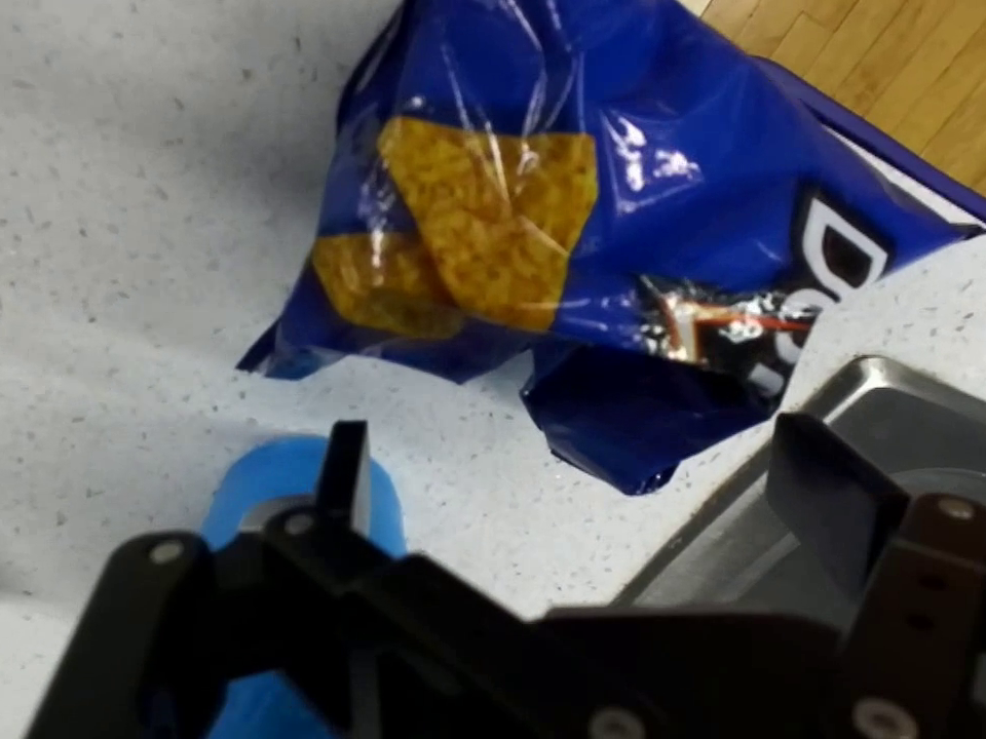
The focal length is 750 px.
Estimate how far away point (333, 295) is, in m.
0.129
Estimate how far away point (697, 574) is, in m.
0.271
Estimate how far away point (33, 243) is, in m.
0.189
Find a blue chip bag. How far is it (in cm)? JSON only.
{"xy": [603, 211], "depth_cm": 13.3}
